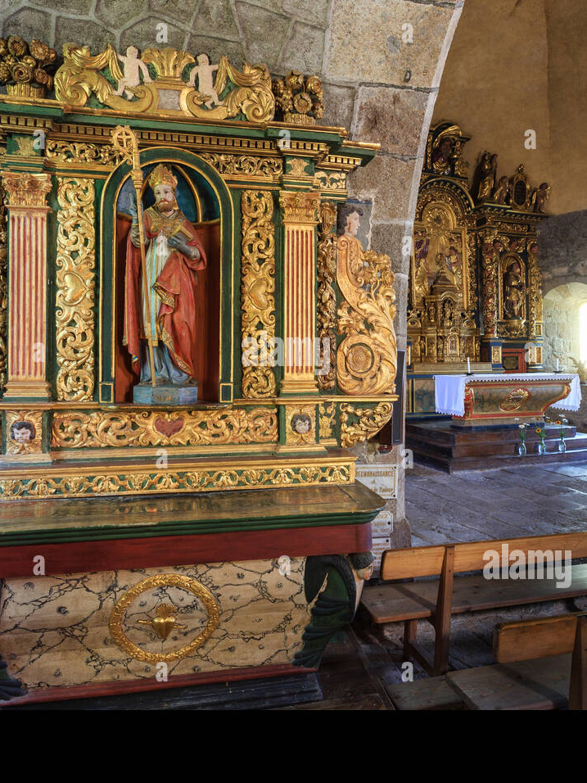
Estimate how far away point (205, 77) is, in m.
2.697
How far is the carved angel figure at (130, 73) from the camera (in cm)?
256.8
